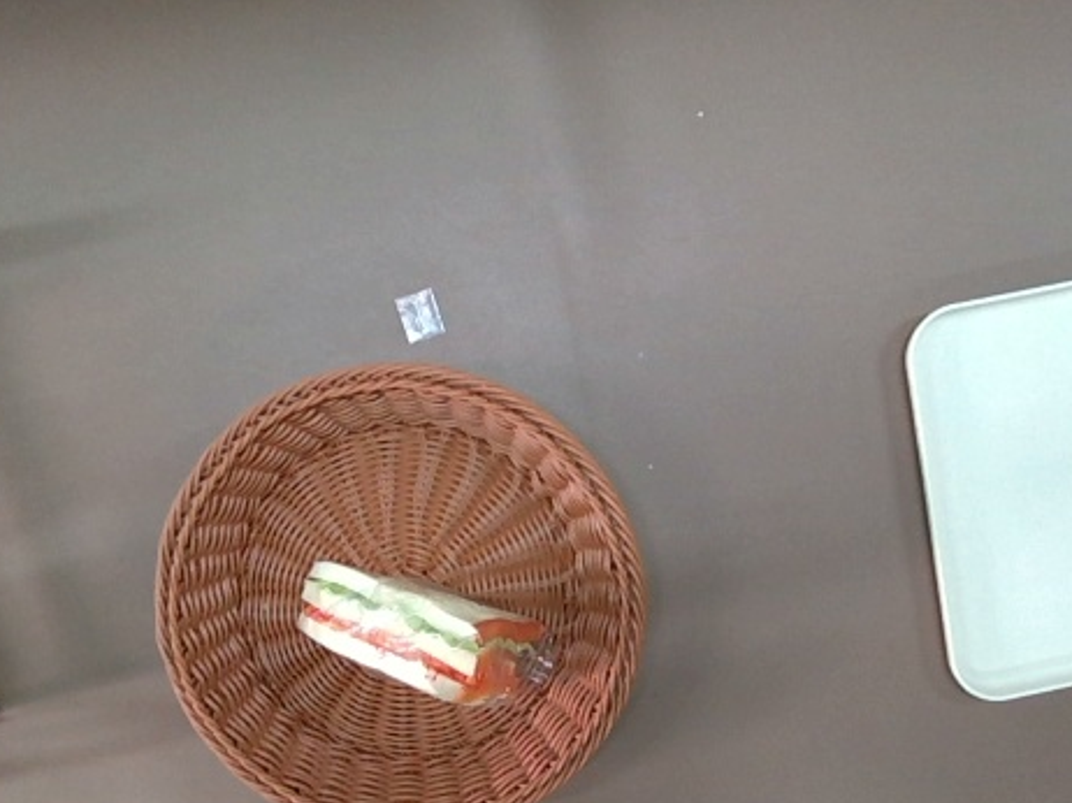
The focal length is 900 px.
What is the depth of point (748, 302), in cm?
57.5
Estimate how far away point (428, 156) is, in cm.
56.3
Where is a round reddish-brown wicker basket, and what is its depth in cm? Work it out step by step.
Location: (393, 469)
Edge pixels: (158, 602), (643, 602)
Apparent size = 643 − 158 = 485 px
True size ≈ 29.1 cm
Distance = focal length × true size ÷ apparent size = 900 × 29.1 ÷ 485 = 54.0 cm
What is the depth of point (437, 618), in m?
0.491
